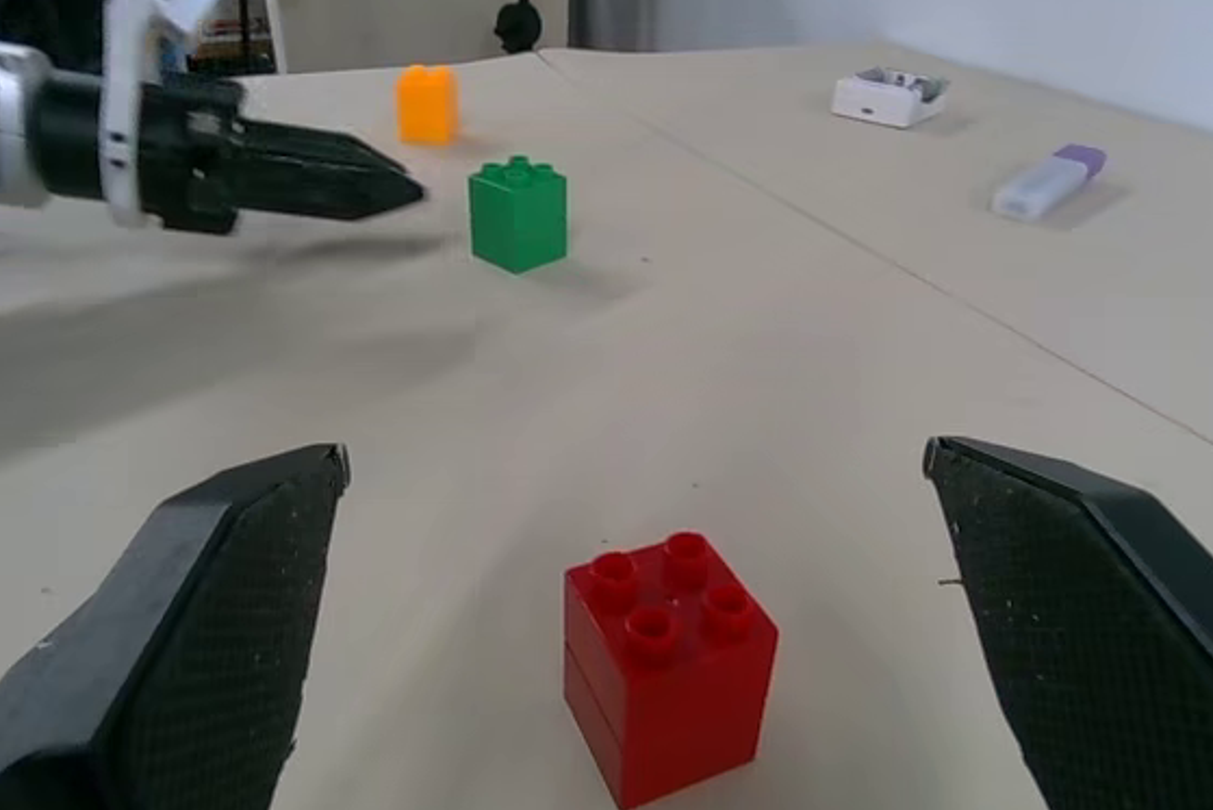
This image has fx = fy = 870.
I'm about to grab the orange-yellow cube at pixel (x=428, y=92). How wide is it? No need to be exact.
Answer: 4 cm
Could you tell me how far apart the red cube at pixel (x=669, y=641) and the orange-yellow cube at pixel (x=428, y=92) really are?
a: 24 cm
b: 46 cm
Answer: b
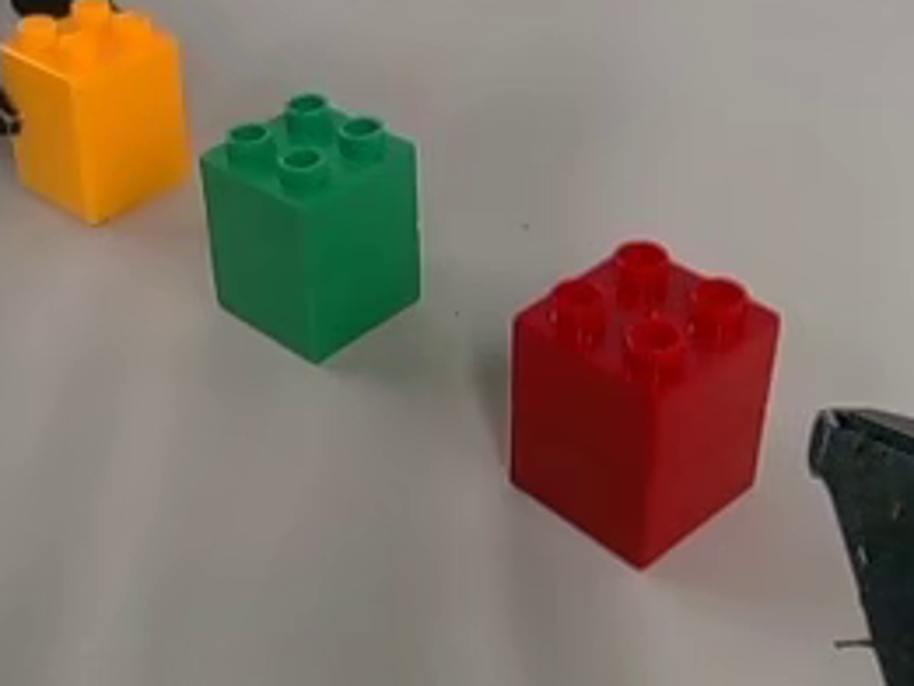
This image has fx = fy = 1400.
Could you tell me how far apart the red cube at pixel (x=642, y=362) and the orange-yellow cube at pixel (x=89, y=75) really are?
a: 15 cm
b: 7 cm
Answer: a
